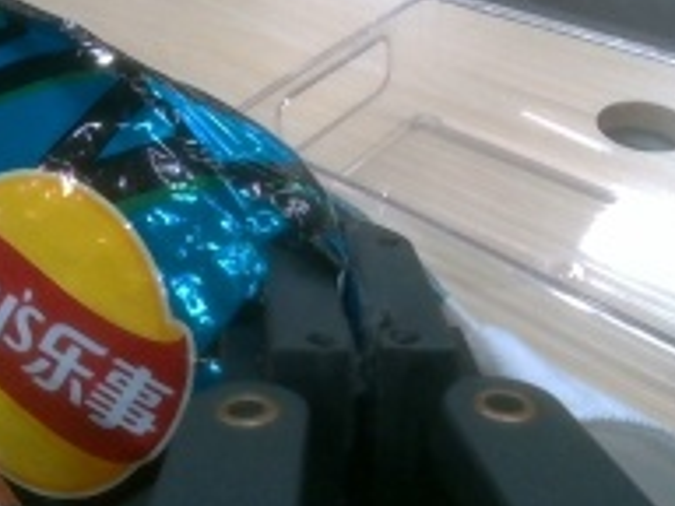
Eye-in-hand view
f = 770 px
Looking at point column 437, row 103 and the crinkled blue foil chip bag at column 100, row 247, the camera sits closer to the crinkled blue foil chip bag at column 100, row 247.
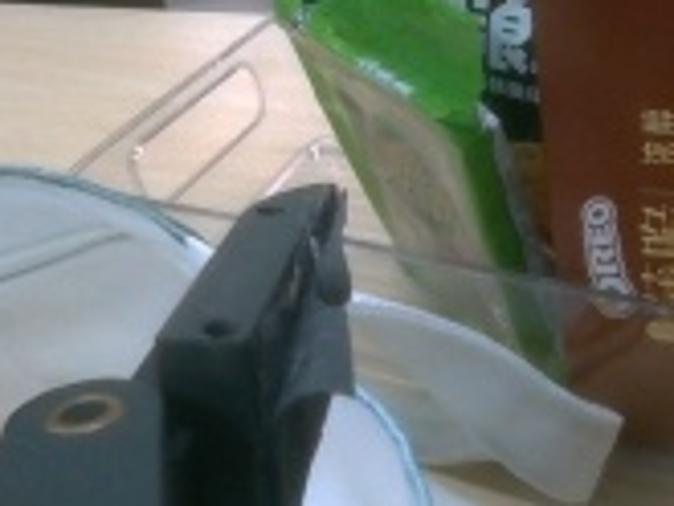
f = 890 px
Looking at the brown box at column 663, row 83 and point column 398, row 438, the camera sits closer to point column 398, row 438.
